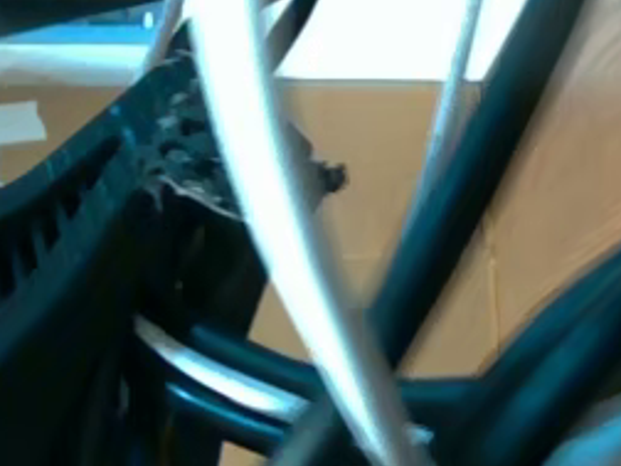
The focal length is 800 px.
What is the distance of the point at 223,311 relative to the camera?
105mm

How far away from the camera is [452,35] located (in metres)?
0.883

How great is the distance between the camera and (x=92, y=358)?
0.098 meters

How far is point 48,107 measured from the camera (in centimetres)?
95.2

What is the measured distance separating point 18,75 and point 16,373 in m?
0.944

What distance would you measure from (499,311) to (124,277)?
84.1 centimetres

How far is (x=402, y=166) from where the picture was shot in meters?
0.950

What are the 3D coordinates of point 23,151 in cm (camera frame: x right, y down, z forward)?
(-33.2, -9.3, 93.3)

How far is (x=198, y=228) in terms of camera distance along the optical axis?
10.4cm

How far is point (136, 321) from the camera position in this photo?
101 mm

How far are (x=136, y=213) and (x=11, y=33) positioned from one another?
966 mm

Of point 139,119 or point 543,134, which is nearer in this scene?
point 139,119

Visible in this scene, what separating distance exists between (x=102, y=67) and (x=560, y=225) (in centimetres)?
56.8

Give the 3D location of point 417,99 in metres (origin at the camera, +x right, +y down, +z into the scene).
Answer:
(0.130, -0.159, 0.974)

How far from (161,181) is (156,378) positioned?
0.025 meters

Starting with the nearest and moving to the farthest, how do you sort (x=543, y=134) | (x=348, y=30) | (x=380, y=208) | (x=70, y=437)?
(x=70, y=437), (x=543, y=134), (x=348, y=30), (x=380, y=208)

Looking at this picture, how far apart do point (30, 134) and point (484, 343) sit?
0.576m

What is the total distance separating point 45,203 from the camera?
114 millimetres

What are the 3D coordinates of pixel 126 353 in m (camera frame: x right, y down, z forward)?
(-0.023, 0.015, 0.101)

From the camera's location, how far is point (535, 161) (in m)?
0.789

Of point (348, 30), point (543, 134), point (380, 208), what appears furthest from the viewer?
point (380, 208)
